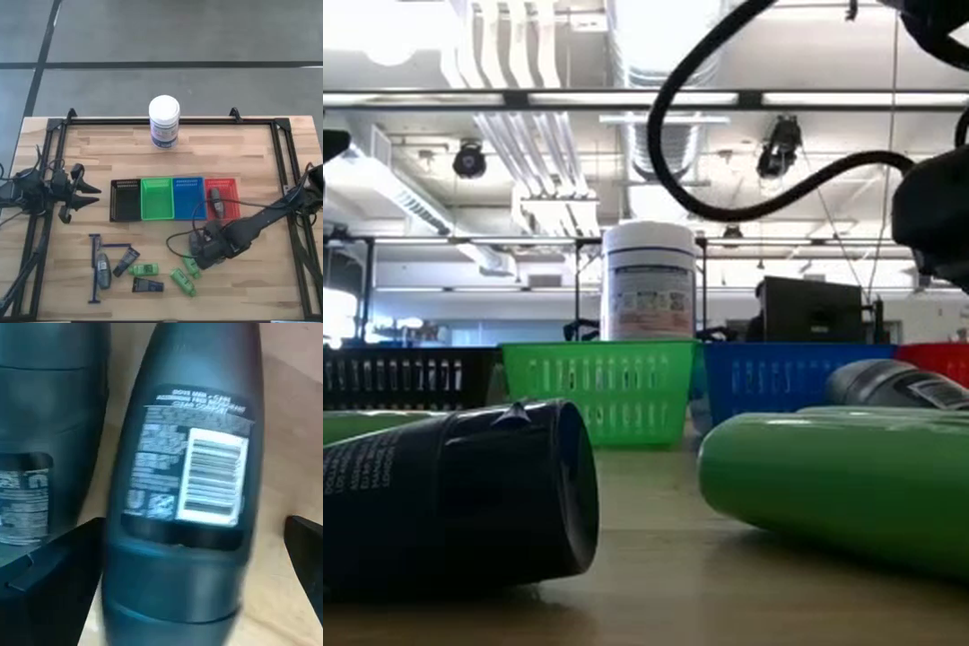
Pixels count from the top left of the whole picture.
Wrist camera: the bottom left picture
end-effector offset to the grey tube @ (182,476) ... 0.01 m to the left / 0.03 m up / 0.03 m back
